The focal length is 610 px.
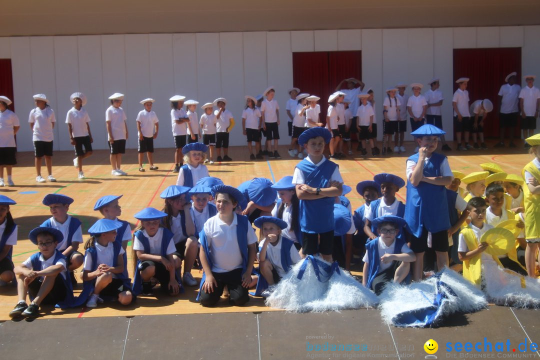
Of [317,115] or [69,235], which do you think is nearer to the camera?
[69,235]

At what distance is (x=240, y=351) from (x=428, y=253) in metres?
2.24

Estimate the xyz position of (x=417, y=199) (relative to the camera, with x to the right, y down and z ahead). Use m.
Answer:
(1.34, 0.18, 5.56)

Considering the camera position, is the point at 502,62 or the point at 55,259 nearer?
the point at 55,259

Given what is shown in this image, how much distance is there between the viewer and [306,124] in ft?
44.9

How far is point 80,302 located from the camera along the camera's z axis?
18.0 feet

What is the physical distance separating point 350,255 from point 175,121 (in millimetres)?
7502

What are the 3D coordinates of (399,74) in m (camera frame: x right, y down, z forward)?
(3.76, -3.06, 17.66)

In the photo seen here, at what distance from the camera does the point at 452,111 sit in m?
17.8

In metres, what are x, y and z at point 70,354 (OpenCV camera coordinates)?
(-1.54, 1.34, 4.68)

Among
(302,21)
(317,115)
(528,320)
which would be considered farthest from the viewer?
(302,21)

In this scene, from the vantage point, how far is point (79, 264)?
5.76 metres

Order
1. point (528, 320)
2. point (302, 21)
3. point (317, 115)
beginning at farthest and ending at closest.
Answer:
point (302, 21) → point (317, 115) → point (528, 320)

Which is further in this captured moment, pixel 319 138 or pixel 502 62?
pixel 502 62

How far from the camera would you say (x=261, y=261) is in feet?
18.5

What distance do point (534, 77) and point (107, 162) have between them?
34.2ft

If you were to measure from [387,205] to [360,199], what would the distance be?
3683 mm

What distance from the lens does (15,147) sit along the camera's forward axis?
1148 centimetres

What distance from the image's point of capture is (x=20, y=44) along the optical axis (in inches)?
672

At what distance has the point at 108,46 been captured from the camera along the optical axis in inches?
680

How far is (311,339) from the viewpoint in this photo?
4.85 metres

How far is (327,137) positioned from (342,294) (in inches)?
56.9

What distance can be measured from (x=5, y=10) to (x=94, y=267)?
12507 mm
